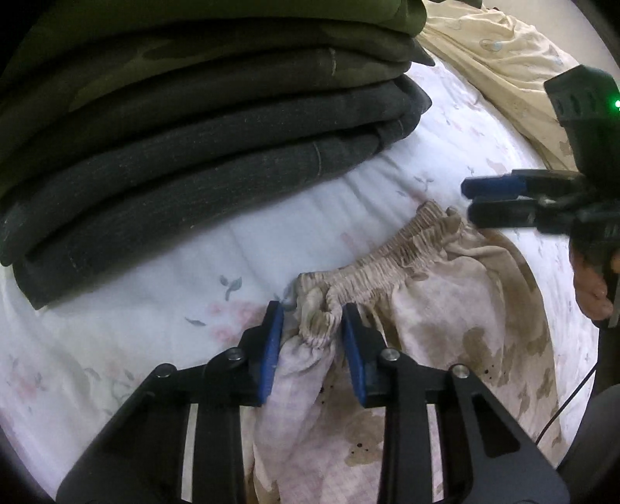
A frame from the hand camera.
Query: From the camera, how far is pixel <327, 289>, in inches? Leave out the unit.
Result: 4.8
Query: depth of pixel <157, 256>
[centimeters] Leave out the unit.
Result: 11.5
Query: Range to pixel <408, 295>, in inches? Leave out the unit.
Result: 5.0
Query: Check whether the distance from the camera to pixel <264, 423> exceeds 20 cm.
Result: no
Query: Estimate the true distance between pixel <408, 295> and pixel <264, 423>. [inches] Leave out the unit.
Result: 4.1
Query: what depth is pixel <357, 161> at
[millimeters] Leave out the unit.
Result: 156
